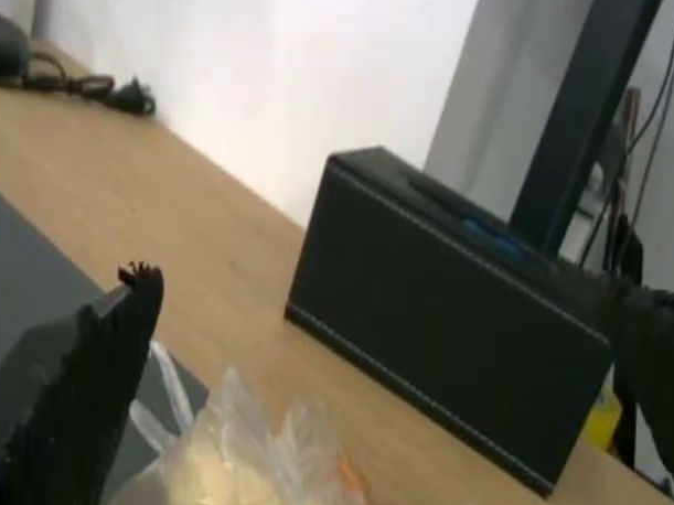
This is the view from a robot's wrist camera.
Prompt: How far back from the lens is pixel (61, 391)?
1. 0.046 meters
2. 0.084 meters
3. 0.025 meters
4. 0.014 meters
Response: 2

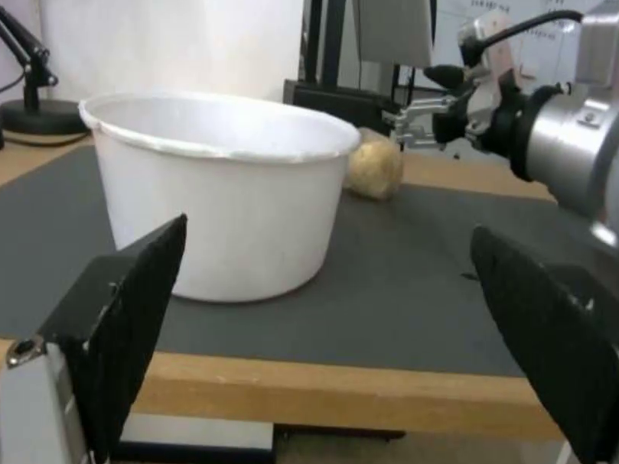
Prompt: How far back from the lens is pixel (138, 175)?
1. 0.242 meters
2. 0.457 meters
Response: 1

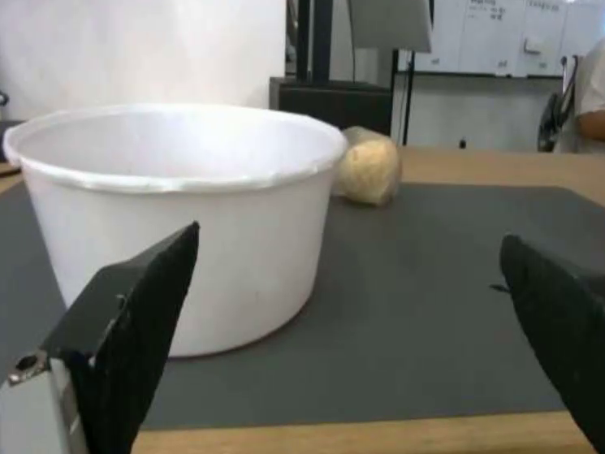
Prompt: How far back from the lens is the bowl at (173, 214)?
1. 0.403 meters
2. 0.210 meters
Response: 2

